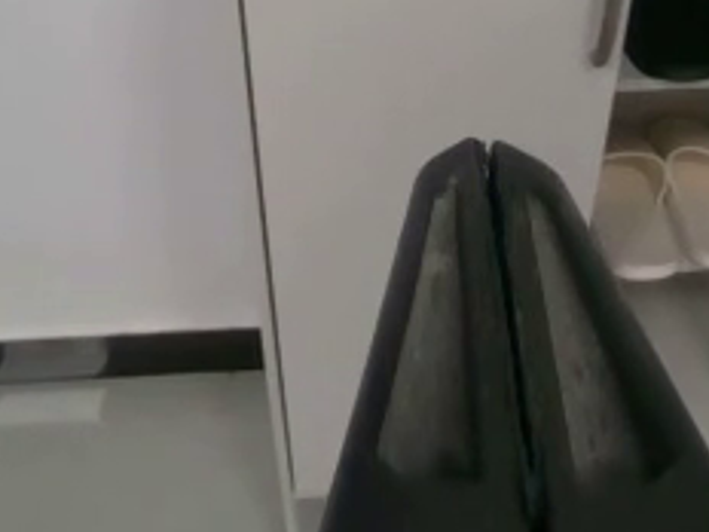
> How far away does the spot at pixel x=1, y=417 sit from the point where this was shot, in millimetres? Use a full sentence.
Relative to the camera, the spot at pixel x=1, y=417 sits at a depth of 1132 millimetres.
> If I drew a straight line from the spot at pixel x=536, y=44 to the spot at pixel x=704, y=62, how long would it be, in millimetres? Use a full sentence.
The distance of the spot at pixel x=536, y=44 from the spot at pixel x=704, y=62 is about 158 millimetres.
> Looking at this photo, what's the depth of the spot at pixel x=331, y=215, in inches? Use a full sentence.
The distance between the lens and the spot at pixel x=331, y=215 is 27.0 inches.
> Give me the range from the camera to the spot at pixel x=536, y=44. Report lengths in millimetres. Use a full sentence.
The spot at pixel x=536, y=44 is at a depth of 599 millimetres.
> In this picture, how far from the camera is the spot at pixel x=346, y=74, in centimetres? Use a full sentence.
Relative to the camera, the spot at pixel x=346, y=74 sits at a depth of 60.8 centimetres.
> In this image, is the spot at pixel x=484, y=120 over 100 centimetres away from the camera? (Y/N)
N
